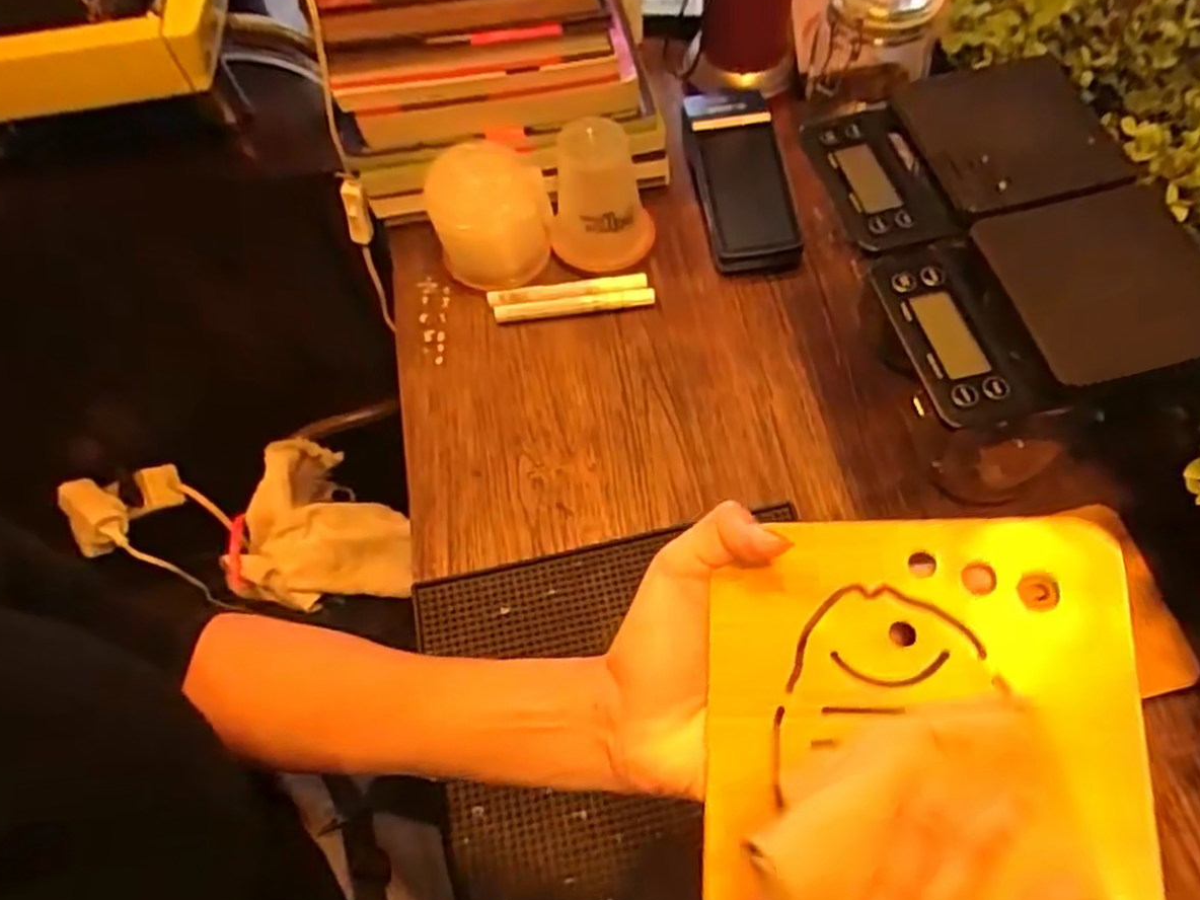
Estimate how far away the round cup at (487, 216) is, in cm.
68.9
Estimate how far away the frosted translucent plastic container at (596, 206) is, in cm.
69.5
